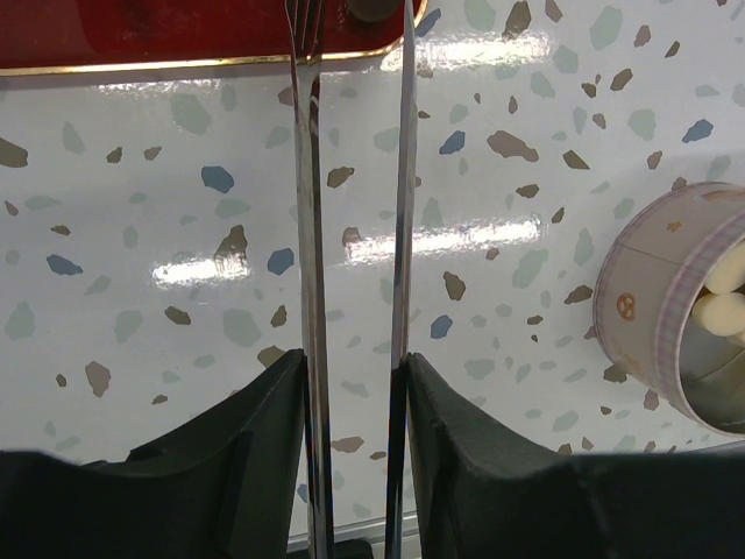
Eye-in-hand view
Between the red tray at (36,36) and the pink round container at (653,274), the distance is 30.9 centimetres.
